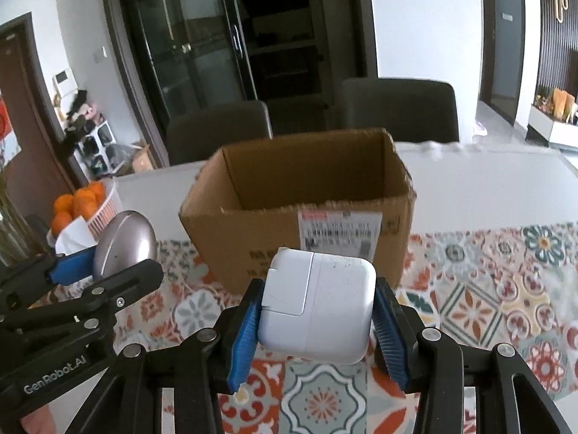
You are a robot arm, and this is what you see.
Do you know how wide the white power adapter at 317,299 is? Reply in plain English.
The white power adapter at 317,299 is roughly 4.2 centimeters across.
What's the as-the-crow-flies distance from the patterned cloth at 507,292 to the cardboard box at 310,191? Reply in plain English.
The estimated distance from the cardboard box at 310,191 to the patterned cloth at 507,292 is 32.4 centimeters.
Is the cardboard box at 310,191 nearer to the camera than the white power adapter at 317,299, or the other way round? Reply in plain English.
Between the white power adapter at 317,299 and the cardboard box at 310,191, the one more in the foreground is the white power adapter.
